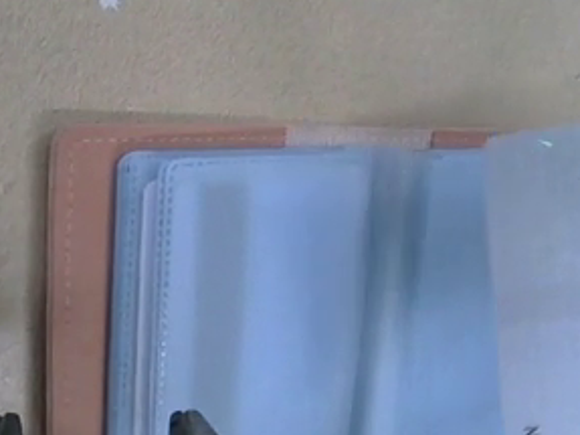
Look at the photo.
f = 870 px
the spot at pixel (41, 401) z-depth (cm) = 17
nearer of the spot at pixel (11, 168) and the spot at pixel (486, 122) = spot at pixel (11, 168)
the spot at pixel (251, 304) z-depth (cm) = 19
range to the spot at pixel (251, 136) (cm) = 20
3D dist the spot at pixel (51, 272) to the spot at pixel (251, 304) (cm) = 5
